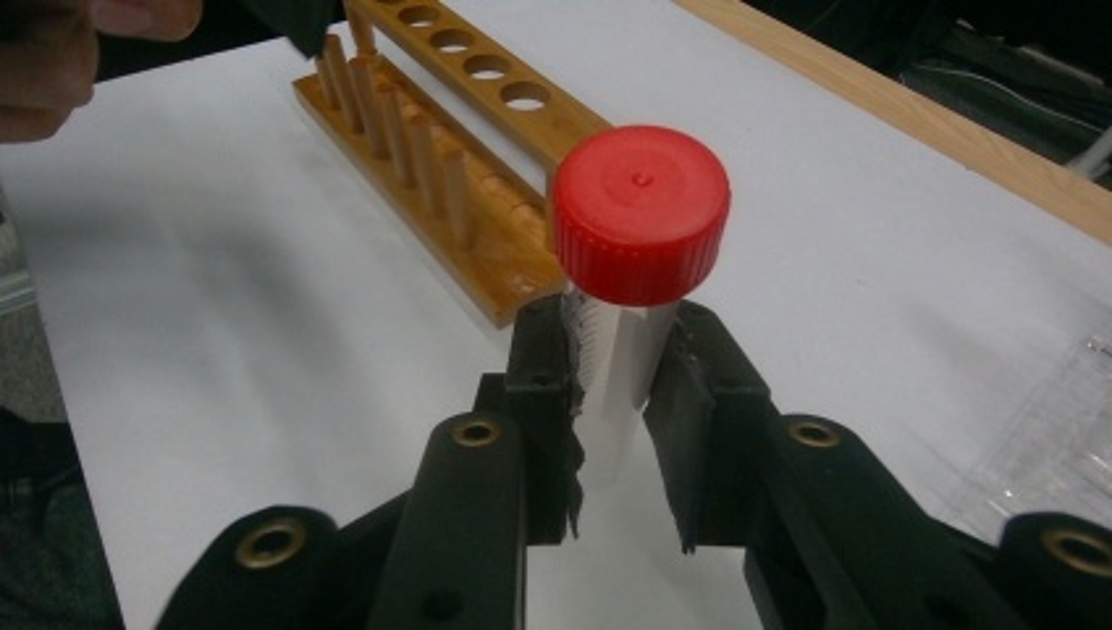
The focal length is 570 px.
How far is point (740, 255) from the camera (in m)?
0.318
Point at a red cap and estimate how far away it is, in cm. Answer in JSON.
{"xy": [643, 187], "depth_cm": 5.5}
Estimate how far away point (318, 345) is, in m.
0.270
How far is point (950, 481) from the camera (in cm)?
24.1
